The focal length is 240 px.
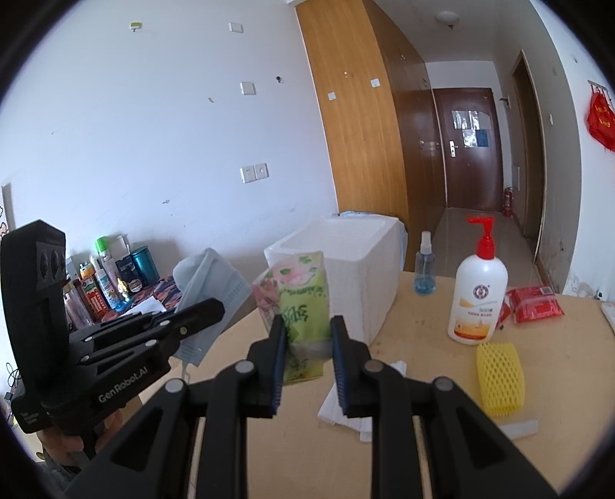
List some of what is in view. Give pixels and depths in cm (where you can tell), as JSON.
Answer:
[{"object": "pale wooden tabletop", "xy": [397, 326], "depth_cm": 37.9}, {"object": "red wrapped packet", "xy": [534, 303]}, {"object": "white foam box", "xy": [368, 280], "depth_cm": 30.3}, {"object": "yellow foam net sleeve", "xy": [499, 378]}]

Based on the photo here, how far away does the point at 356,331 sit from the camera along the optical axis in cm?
33.3

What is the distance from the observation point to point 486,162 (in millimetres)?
2651

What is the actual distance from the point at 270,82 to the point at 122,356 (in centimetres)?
160.1

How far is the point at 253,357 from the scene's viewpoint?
0.086m

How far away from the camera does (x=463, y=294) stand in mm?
272

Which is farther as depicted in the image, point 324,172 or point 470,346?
point 324,172

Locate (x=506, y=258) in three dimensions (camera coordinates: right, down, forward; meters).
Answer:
(1.941, -0.031, 1.694)

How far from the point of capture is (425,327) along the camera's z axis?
1.172 ft

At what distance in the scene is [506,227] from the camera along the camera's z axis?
2.283 meters

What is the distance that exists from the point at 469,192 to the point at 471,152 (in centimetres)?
67.4

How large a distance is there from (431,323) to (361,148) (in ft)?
4.919

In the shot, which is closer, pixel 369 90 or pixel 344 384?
pixel 344 384

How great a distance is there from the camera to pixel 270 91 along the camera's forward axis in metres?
1.174

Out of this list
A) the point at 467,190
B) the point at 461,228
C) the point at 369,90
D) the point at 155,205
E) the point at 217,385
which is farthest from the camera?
the point at 467,190

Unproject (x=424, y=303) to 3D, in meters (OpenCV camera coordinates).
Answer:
(0.226, 0.082, 0.415)

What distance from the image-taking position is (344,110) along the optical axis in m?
1.450

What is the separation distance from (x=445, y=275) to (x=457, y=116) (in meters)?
2.798
